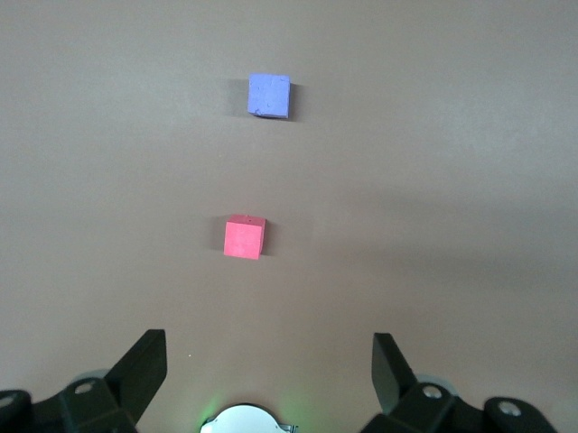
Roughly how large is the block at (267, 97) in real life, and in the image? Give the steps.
Physical size ~ 6.2 cm
Opposite edges: (267, 116), (269, 74)
Size in the image = sqrt((269 - 267)**2 + (116 - 74)**2) = 42 px
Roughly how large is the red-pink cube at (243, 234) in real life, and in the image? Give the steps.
Physical size ~ 7.2 cm
Opposite edges: (241, 257), (246, 215)
Size in the image = sqrt((246 - 241)**2 + (257 - 215)**2) = 42 px
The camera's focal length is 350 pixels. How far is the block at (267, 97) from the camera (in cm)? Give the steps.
Distance from the camera = focal length * physical size / size in the image = 350 * 6.2 / 42 = 51.7 cm
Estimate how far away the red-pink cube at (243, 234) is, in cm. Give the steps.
Distance from the camera = focal length * physical size / size in the image = 350 * 7.2 / 42 = 60.0 cm
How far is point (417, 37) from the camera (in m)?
0.565
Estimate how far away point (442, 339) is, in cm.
67.8
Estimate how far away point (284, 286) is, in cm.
66.2
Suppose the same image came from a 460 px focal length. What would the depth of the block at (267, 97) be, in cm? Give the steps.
Distance from the camera = focal length * physical size / size in the image = 460 * 6.2 / 42 = 67.9 cm
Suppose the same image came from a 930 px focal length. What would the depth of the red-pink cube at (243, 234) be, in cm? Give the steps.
Distance from the camera = focal length * physical size / size in the image = 930 * 7.2 / 42 = 159.4 cm
